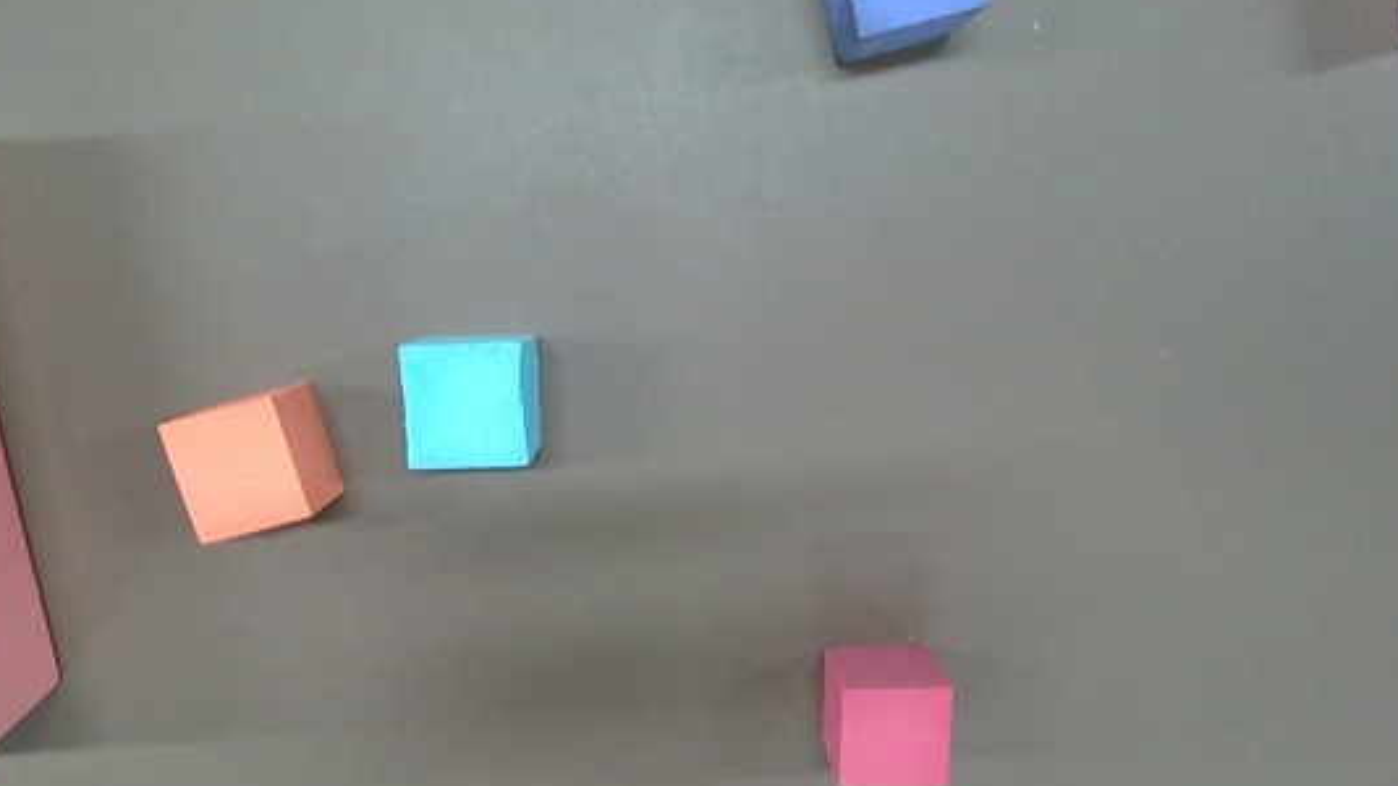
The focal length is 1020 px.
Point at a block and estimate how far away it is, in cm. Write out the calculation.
Pixel: (255, 465)
Opposite edges: (179, 488), (329, 440)
Size in the image = √((329 - 179)² + (488 - 440)²) = 157 px
Physical size ≈ 7.9 cm
Depth = focal length × physical size / size in the image = 1020 × 7.9 / 157 = 51.3 cm
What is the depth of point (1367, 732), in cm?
59.5
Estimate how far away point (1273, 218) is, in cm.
51.7
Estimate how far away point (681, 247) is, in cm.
52.4
